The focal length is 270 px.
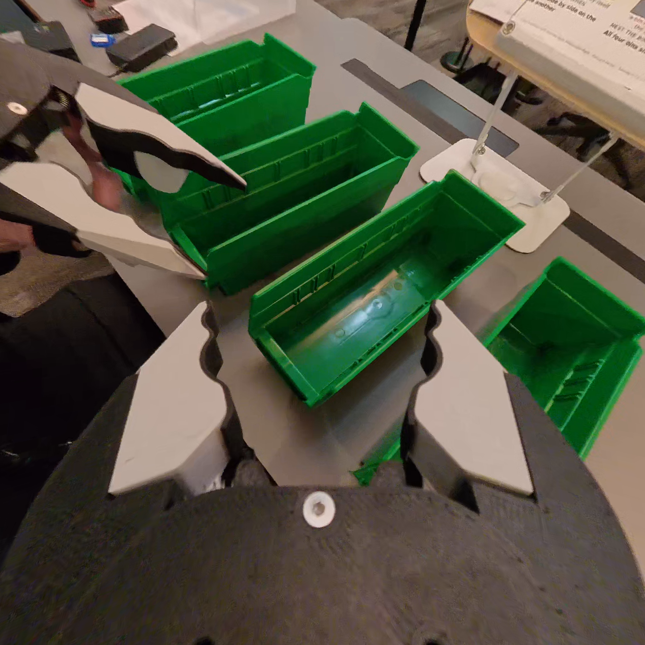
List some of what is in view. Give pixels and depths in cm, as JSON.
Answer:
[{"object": "table", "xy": [350, 42], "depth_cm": 61.4}]

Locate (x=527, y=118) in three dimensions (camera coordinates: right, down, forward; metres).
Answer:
(1.369, -1.367, 1.810)

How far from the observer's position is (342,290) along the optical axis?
34.6cm

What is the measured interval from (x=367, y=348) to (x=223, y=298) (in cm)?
18.6

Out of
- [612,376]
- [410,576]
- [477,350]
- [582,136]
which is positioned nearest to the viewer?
[410,576]

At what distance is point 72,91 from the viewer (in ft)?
0.517

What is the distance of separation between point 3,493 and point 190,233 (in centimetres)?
27.6

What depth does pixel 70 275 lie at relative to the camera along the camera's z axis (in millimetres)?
1059

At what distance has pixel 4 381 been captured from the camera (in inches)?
9.79

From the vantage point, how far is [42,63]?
15.4 cm

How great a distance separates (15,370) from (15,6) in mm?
819

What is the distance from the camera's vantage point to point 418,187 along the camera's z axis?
44.6 centimetres

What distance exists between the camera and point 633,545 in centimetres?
27.0

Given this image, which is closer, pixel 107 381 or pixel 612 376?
pixel 612 376

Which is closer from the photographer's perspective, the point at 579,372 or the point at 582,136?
the point at 579,372

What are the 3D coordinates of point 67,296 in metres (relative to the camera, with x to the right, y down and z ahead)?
(-0.296, -0.030, 0.314)

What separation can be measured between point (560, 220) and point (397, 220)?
0.337 m

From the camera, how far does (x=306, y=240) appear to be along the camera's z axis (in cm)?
33.6
